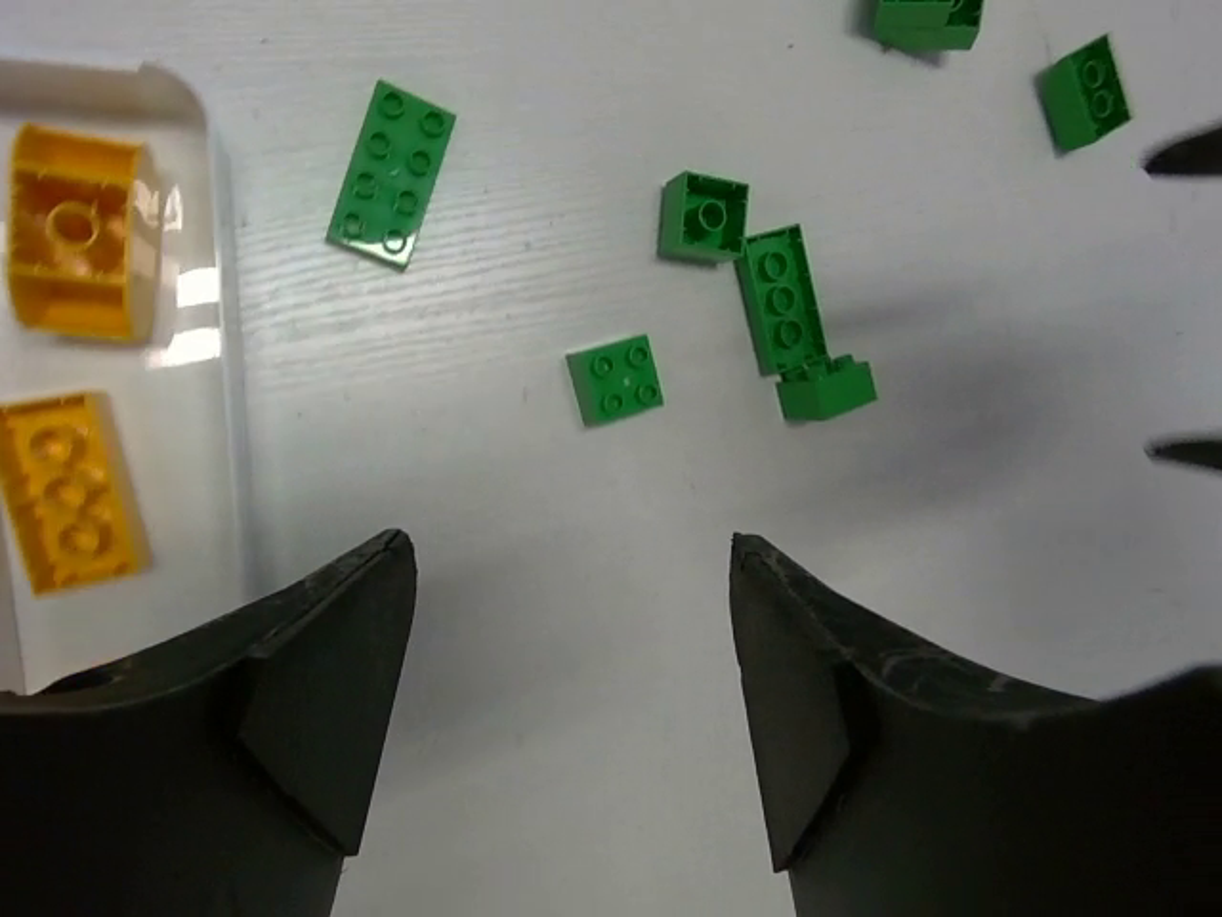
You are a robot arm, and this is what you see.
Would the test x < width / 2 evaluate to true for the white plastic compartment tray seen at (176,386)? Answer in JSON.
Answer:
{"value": "yes"}
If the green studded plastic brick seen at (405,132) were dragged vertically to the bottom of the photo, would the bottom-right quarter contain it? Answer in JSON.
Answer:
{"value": "no"}
